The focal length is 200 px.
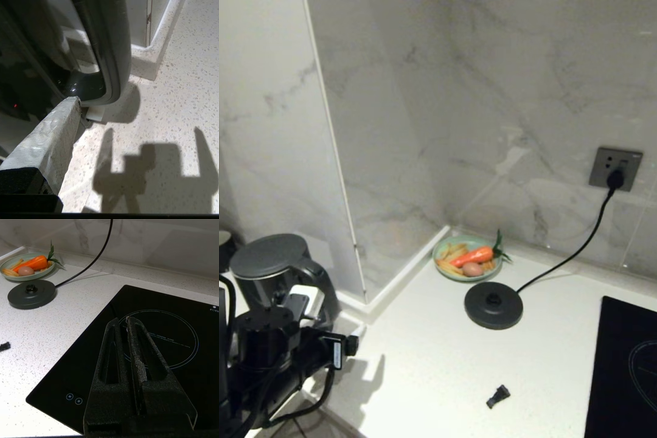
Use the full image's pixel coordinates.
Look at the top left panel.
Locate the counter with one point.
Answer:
(202, 76)

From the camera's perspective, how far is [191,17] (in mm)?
300

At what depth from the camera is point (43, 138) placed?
0.092m

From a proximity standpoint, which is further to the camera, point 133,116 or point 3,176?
point 133,116

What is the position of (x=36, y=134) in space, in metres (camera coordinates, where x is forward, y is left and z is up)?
(0.094, 0.032, -0.011)

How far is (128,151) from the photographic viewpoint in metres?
0.222

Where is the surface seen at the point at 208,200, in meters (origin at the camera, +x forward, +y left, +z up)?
(0.186, -0.100, -0.093)

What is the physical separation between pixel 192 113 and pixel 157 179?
0.089 m

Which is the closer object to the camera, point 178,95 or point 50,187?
point 50,187

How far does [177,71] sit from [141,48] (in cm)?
7.2

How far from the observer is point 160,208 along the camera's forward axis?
191 millimetres

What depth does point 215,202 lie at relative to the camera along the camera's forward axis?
0.601 feet

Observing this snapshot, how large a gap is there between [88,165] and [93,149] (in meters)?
0.018

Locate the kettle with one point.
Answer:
(34,61)

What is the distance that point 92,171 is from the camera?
21.9 cm

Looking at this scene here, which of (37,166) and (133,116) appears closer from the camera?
(37,166)

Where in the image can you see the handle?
(114, 61)

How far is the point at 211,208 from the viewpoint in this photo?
18.1cm

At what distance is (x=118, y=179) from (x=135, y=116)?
7.5cm

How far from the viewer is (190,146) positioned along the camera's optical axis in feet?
0.698
